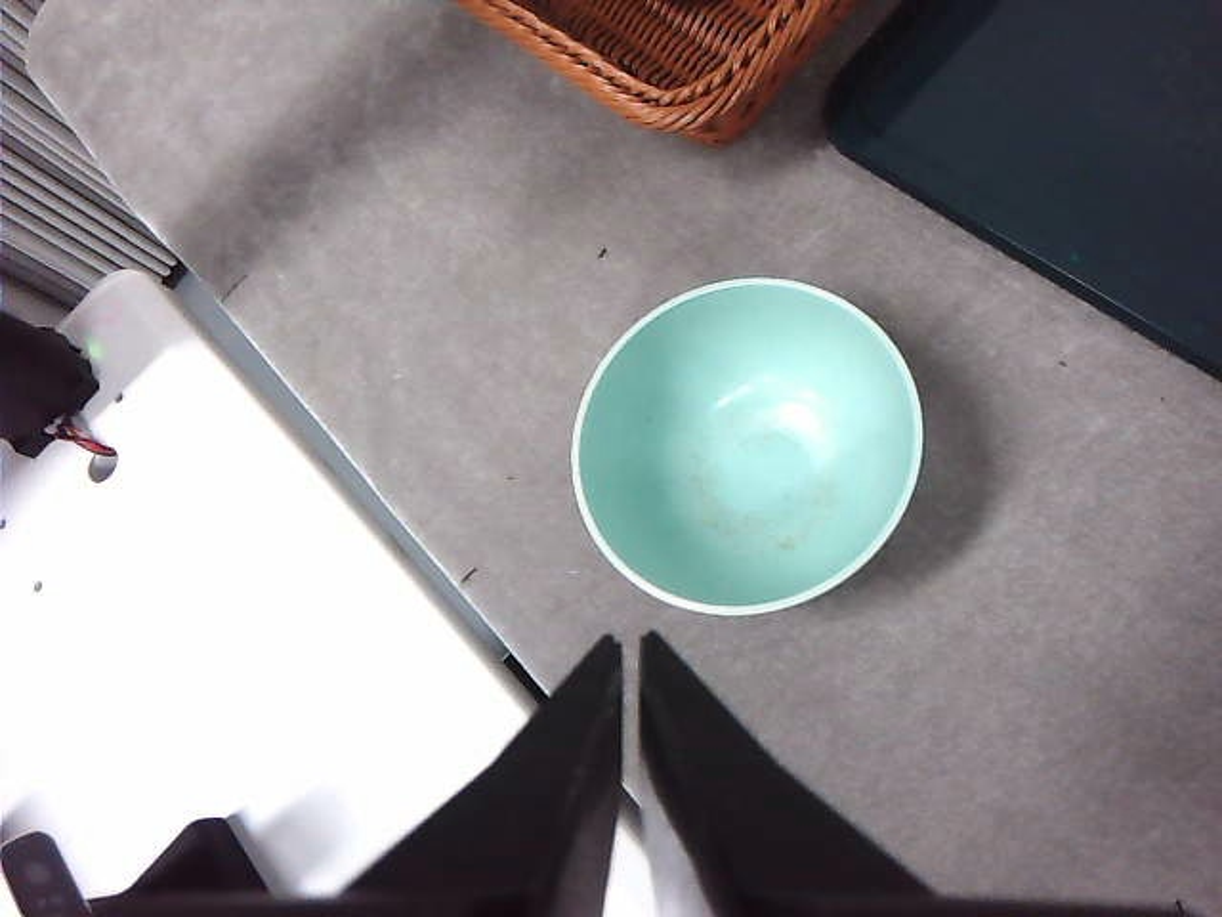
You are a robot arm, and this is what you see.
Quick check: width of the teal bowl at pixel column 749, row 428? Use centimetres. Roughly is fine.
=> 12 centimetres
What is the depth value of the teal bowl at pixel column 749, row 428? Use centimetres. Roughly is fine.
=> 35 centimetres
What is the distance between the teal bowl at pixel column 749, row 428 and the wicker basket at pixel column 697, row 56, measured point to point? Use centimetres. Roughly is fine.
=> 19 centimetres
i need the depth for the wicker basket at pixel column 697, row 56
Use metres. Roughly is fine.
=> 0.41 metres
